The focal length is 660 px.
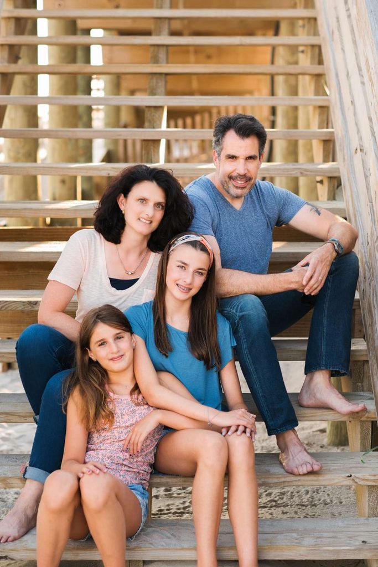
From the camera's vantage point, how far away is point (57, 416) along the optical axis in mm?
2033

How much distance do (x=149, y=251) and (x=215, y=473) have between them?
0.86 metres

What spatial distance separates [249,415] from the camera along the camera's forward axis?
79.7 inches

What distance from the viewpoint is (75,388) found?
6.59ft

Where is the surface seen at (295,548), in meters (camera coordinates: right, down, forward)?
(0.32, 0.79, 1.97)

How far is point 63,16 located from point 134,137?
1.17 metres

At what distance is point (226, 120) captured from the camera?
8.02ft

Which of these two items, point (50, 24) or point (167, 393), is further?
point (50, 24)

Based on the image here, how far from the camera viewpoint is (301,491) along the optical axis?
3.31 metres

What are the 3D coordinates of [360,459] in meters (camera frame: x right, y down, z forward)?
(0.59, 0.60, 2.27)

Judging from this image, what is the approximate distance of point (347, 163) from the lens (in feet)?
9.20

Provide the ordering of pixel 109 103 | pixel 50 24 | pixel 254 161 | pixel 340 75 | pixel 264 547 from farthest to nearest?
1. pixel 50 24
2. pixel 109 103
3. pixel 340 75
4. pixel 254 161
5. pixel 264 547

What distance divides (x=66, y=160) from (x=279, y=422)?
445 centimetres

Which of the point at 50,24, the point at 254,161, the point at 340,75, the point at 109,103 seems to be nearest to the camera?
the point at 254,161

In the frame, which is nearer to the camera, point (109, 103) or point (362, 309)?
point (362, 309)

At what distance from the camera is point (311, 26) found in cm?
432

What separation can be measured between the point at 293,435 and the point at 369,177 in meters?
0.99

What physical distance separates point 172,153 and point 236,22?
19.8 ft

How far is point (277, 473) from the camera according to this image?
2162 millimetres

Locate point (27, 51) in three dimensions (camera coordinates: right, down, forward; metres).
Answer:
(-1.22, -1.75, 4.98)

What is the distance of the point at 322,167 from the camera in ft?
11.2

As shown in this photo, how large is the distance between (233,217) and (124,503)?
1.14m

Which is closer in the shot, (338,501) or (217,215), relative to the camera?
(217,215)
